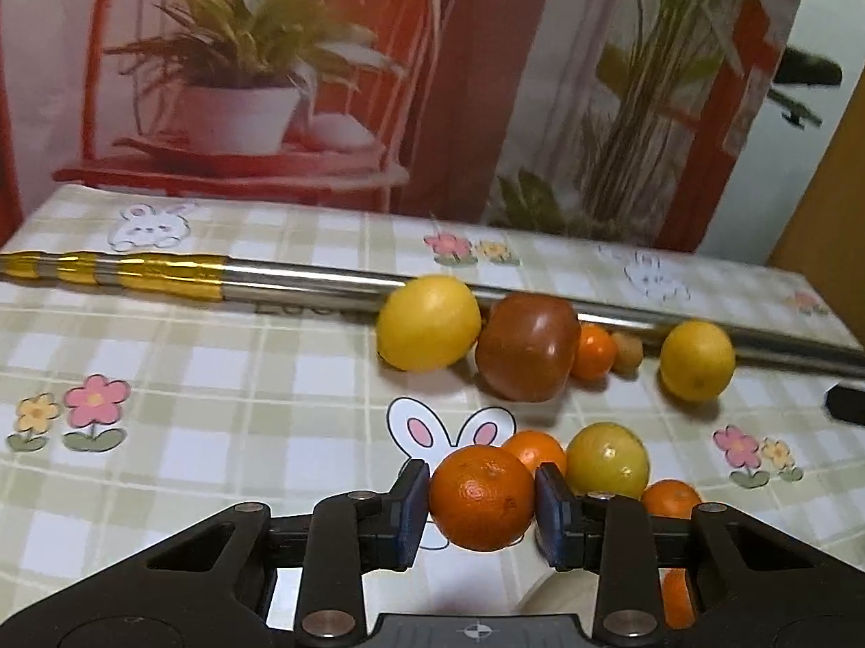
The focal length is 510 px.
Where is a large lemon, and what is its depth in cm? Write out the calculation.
Pixel: (429, 322)
Endpoints: (376, 323), (481, 323)
Span in pixels = 481 − 376 = 105 px
True span ≈ 5.8 cm
Distance from the camera = focal length × true span ÷ span in pixels = 510 × 5.8 ÷ 105 = 28.2 cm
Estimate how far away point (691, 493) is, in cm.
24.4
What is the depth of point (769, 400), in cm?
37.1
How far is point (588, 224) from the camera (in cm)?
72.5
